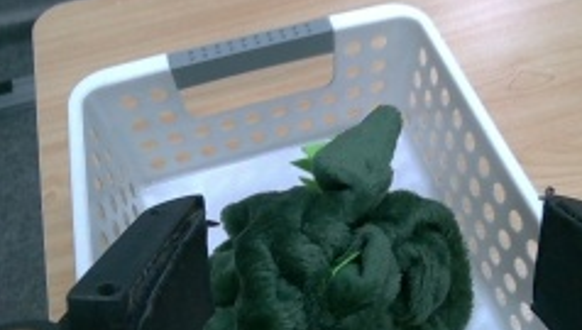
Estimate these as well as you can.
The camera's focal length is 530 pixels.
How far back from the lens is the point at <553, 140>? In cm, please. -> Approximately 30.2 centimetres.
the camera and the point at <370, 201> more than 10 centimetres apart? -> Yep.
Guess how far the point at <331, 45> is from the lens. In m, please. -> Approximately 0.265 metres.
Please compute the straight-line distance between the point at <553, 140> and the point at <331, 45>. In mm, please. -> Approximately 145 millimetres.
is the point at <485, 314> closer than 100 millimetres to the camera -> Nope.
